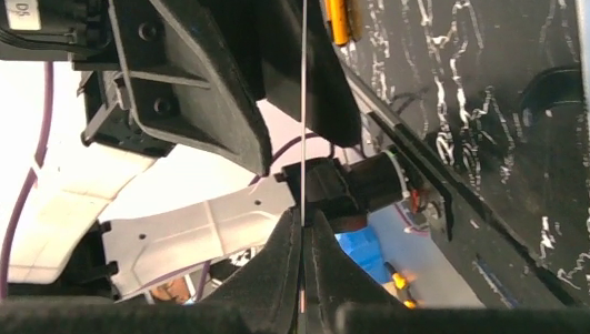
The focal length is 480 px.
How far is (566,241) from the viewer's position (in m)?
0.296

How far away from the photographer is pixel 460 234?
48.3cm

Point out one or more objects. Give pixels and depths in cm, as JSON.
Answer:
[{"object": "credit card", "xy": [303, 104], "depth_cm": 17.3}]

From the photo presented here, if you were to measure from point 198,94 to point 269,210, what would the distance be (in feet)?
1.139

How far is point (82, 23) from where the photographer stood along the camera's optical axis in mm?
247

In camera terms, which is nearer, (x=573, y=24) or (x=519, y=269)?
(x=573, y=24)

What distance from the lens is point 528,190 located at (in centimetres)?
31.8

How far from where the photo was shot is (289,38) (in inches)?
6.76

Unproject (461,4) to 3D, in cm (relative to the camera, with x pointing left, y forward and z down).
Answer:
(-10.8, 30.6, -10.5)

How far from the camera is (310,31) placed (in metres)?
0.162

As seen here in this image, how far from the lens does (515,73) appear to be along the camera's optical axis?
0.910ft

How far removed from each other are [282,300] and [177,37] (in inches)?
5.00

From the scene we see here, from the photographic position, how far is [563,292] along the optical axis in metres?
0.333

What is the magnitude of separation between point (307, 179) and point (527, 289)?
24.2 cm

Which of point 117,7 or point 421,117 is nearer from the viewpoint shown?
point 117,7

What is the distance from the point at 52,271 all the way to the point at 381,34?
14.59 inches

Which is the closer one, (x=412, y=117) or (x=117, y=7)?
(x=117, y=7)

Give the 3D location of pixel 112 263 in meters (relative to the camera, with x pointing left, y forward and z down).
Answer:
(0.173, 0.464, 0.091)
